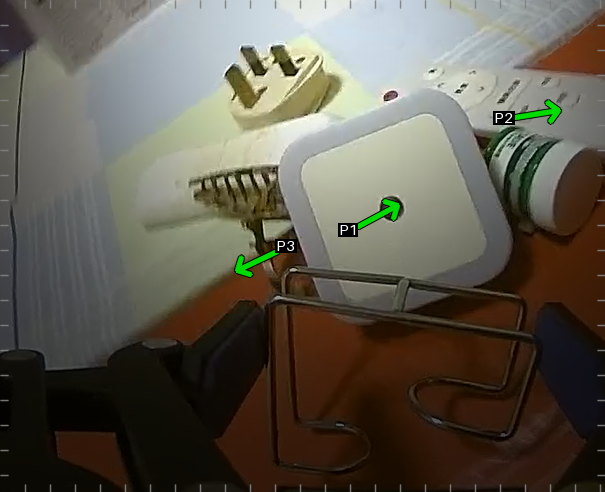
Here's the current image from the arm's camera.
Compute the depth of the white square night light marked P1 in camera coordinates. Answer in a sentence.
Measured from the camera, the white square night light marked P1 is 20.5 centimetres away.
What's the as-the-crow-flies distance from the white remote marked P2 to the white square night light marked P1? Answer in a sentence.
The white remote marked P2 and the white square night light marked P1 sit about 7.8 centimetres from each other.
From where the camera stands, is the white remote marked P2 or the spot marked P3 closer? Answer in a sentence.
Looking at the white remote marked P2 and the spot marked P3, what sits nearer the lens is the white remote marked P2.
